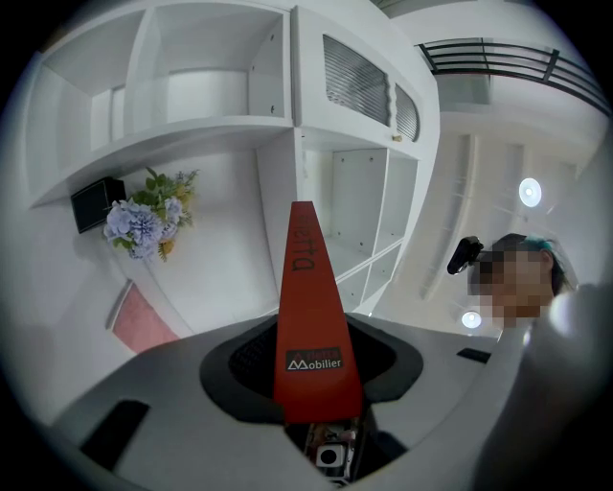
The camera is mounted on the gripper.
* **the surface at [221, 210]-the surface at [430, 266] closer to camera:** the surface at [221, 210]
* **closest to lens, the surface at [216, 336] or the surface at [301, 185]:** the surface at [216, 336]
* **the surface at [381, 226] camera distance:** 30 in
* **the surface at [398, 180] camera depth:** 24 in
* **the surface at [206, 255] depth from viewpoint:** 16 in
